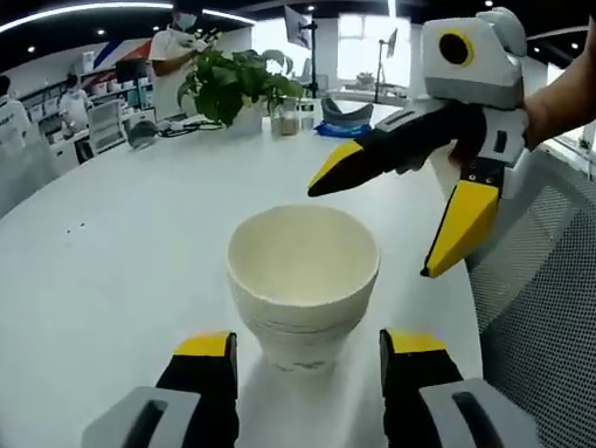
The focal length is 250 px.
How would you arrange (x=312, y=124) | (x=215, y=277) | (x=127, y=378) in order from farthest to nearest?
(x=312, y=124)
(x=215, y=277)
(x=127, y=378)

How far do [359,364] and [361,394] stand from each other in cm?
2.7

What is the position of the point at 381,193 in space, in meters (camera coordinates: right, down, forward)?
(0.143, -0.052, 0.405)

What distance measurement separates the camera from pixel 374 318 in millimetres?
204

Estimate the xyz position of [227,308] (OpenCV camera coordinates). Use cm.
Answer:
(-6.7, 7.9, 21.7)

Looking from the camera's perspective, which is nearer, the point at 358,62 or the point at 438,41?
the point at 438,41

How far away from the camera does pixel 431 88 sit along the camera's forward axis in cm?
15.2

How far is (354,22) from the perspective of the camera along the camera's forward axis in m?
3.992

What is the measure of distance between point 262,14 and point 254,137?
5.698m

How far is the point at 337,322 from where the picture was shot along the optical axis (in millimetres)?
97

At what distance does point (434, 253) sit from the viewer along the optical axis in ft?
0.304

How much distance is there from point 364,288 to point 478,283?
26.4 centimetres

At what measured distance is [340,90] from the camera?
3315 millimetres

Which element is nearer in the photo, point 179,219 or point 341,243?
point 341,243

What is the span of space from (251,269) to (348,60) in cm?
566.0

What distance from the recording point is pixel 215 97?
623 mm

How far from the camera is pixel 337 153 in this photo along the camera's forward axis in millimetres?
167

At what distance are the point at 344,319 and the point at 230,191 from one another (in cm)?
36.4

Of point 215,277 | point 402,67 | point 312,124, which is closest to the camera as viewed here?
point 215,277

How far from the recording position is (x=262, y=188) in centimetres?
42.3

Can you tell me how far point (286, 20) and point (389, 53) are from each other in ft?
4.685

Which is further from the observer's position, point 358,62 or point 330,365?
point 358,62

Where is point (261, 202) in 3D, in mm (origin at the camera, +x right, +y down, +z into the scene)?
(-57, -33, 383)
